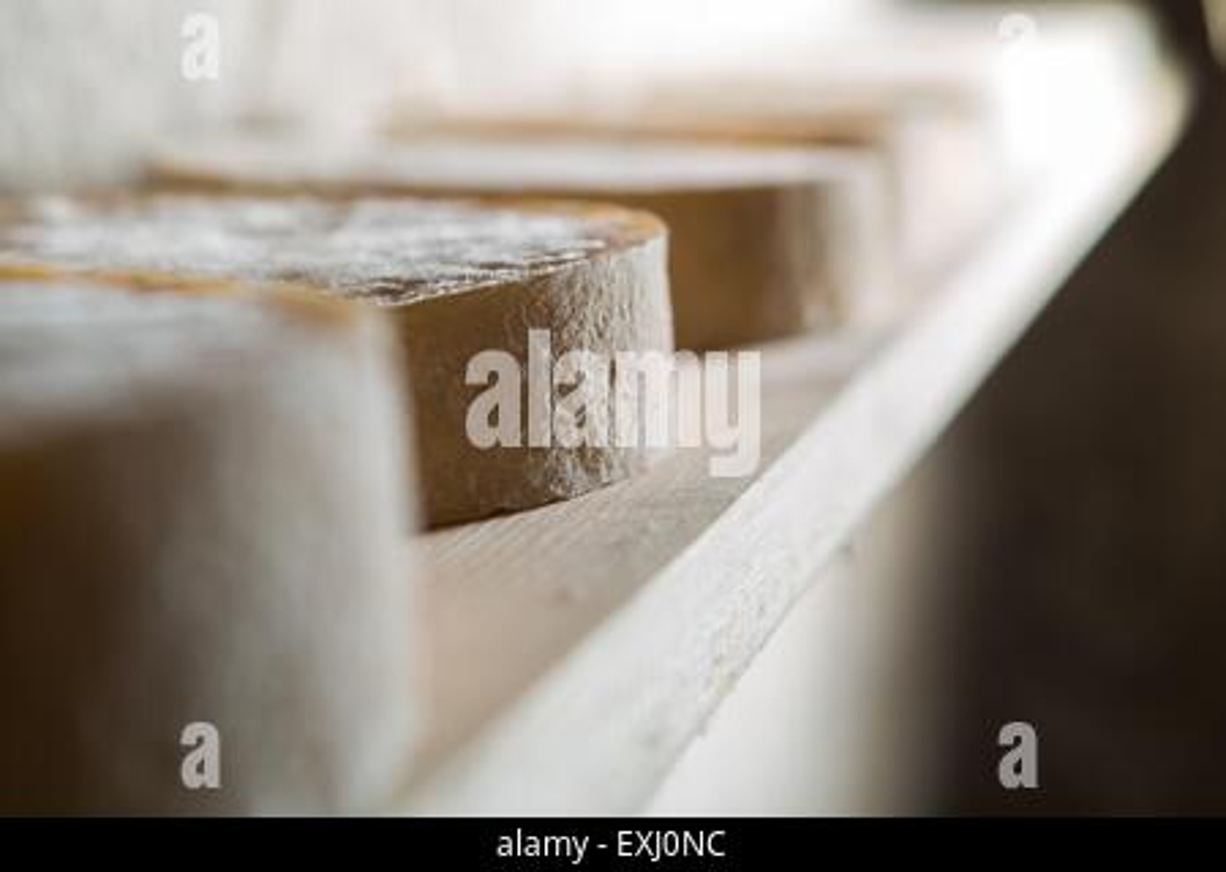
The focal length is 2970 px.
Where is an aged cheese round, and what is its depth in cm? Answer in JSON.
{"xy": [698, 189], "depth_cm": 115.3}
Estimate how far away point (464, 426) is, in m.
0.879
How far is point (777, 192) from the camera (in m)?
1.165
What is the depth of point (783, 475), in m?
0.947
